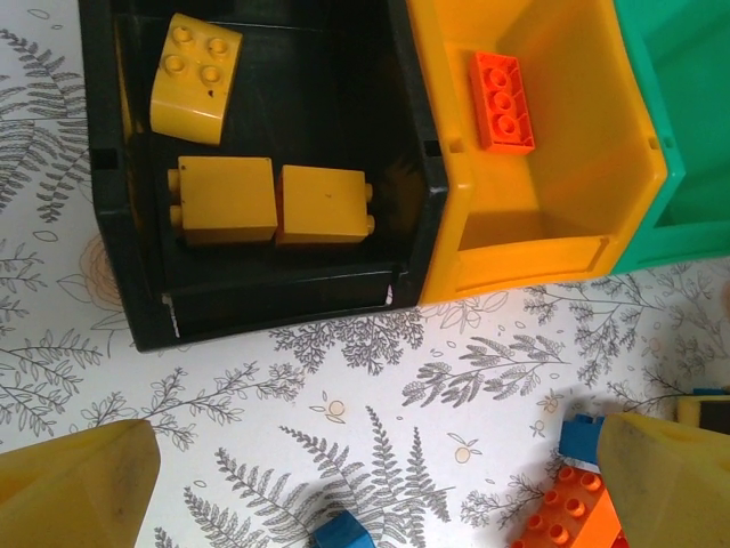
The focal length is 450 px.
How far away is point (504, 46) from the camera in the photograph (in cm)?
28.8

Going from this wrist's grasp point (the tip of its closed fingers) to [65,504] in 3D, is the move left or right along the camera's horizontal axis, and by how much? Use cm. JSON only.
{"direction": "left", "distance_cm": 4.9}

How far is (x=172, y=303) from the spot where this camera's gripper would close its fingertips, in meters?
0.103

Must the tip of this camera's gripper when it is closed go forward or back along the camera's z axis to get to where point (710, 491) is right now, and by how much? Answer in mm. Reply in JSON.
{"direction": "back", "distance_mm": 29}

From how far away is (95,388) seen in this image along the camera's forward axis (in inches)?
7.33

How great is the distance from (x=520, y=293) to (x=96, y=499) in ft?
0.780

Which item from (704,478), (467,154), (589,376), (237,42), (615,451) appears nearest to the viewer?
(704,478)

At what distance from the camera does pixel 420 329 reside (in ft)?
0.790

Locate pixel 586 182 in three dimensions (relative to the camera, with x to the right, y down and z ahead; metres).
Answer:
(0.121, -0.051, 0.245)

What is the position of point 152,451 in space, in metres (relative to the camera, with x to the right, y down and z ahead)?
(-0.046, 0.037, 0.093)

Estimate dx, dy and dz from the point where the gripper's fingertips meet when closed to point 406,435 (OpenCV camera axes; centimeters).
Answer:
(1.7, 4.8, 13.2)

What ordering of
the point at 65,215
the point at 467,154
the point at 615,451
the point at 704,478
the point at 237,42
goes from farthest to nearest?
the point at 237,42
the point at 65,215
the point at 467,154
the point at 615,451
the point at 704,478

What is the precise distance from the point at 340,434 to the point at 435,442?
5.1 cm

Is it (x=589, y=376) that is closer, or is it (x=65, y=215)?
(x=65, y=215)

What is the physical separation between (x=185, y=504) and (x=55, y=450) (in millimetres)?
133

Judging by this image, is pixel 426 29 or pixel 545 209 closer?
pixel 426 29

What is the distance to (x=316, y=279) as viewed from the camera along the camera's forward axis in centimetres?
18.0

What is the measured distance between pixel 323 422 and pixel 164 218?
0.400 ft

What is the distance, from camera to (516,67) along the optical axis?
0.281 meters

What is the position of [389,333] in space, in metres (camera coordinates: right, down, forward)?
(0.011, 0.031, 0.234)

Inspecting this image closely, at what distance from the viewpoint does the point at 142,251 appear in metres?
0.145

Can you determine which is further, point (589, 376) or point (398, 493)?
point (589, 376)

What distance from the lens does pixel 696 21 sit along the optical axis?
0.291 meters

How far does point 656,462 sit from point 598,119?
208mm

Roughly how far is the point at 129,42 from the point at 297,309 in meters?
0.150

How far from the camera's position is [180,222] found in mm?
182

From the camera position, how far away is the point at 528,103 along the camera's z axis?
277 mm
